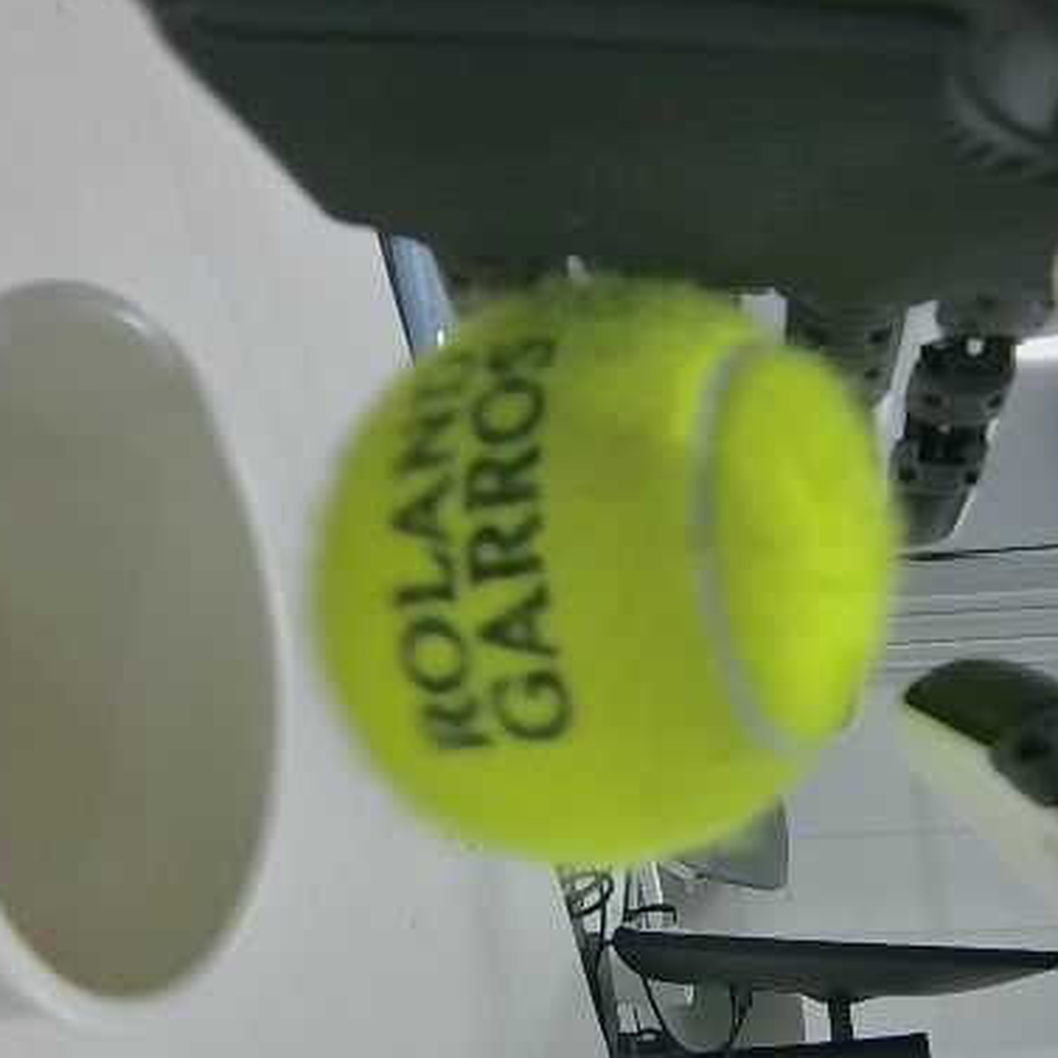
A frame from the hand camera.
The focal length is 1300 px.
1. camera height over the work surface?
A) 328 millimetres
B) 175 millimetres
B
